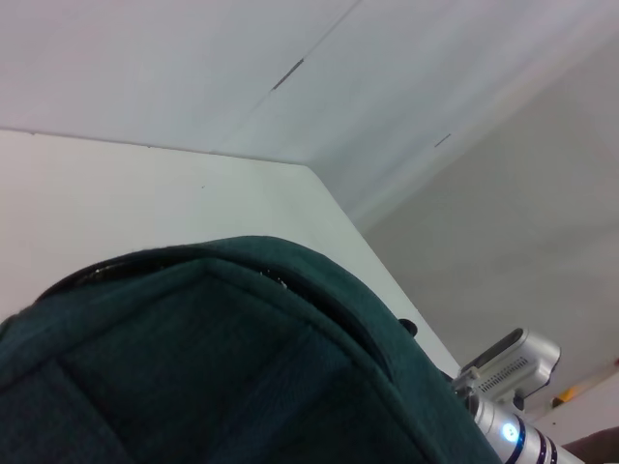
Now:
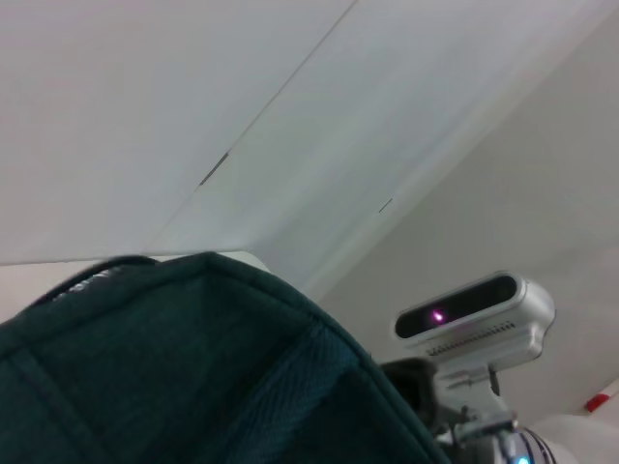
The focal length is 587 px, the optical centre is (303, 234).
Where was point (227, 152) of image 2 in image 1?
[302, 59]
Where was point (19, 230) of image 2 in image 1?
[112, 110]
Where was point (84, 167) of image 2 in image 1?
[174, 55]
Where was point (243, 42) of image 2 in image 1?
out of view
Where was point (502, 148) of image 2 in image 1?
[572, 92]
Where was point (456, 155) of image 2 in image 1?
[523, 95]
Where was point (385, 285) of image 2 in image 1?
[433, 223]
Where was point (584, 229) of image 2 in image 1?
out of view
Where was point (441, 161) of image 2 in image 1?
[507, 100]
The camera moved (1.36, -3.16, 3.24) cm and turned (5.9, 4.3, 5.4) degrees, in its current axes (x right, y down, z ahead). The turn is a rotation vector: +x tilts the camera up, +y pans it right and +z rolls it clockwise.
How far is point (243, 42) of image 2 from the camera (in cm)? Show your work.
Match in image 1: out of view, so can't triangulate
Estimated depth ~ 45.4 cm
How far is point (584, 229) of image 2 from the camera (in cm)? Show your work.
Match in image 1: out of view, so can't triangulate
Estimated depth ~ 153.4 cm
